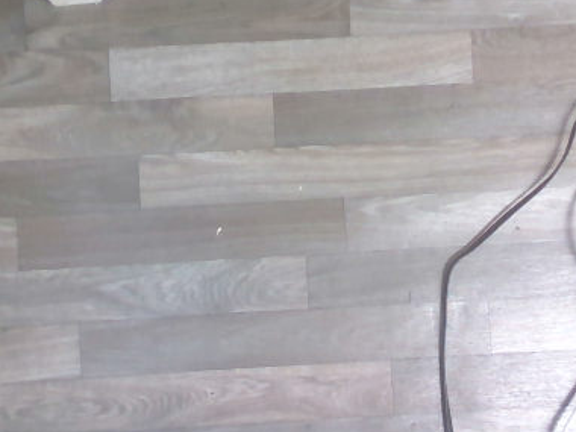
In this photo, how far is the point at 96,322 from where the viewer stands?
43.95 inches

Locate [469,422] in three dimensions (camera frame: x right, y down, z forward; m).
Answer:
(0.218, 0.247, 1.133)

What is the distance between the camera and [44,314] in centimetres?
111.4

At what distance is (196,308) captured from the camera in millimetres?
1119

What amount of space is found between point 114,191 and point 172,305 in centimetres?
15.4

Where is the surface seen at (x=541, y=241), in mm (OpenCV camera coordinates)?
(309, 31, 1129)

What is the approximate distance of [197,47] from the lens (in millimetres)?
1109

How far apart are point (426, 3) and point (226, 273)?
411 millimetres

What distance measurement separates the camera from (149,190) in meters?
1.113

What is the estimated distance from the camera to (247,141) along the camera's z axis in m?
1.115

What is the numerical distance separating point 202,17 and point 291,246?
0.985 feet

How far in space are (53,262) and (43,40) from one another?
10.63 inches

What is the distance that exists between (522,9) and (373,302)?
1.318ft

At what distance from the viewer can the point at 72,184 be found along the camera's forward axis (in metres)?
1.110

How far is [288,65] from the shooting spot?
111.3cm

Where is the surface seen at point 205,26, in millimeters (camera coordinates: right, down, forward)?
(-101, -231, 1108)

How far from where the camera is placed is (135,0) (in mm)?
1104

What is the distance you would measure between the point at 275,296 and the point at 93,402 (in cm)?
25.1
